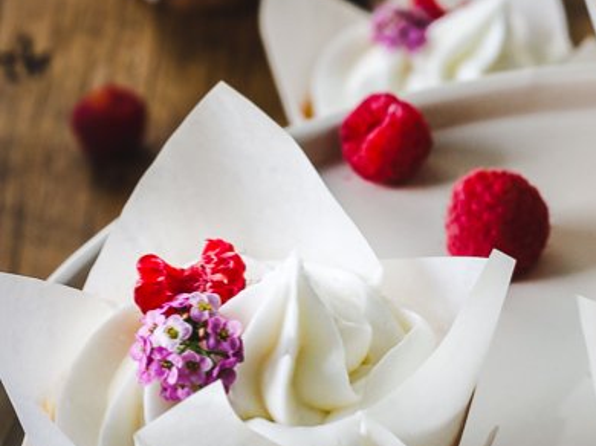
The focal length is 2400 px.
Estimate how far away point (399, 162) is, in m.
0.528
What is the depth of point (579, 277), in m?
0.512
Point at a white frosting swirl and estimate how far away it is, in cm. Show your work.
Position in the image: (277, 373)
Endpoints: (57, 416), (433, 333)
Size in pixels = sqrt((433 - 57)^2 + (416 - 333)^2) = 385 px
Physical size: about 6.5 cm
Distance from the camera = focal length * physical size / size in pixels = 2400 * 6.5 / 385 = 40.5 cm
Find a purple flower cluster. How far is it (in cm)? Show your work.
Position in the image: (187, 345)
Endpoints: (138, 365), (240, 326)
Size in pixels = sqrt((240 - 138)^2 + (365 - 326)^2) = 109 px
Physical size: about 1.8 cm
Distance from the camera = focal length * physical size / size in pixels = 2400 * 1.8 / 109 = 39.6 cm
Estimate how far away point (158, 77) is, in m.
0.747
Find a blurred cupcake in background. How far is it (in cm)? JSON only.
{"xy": [419, 25], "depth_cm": 66.8}
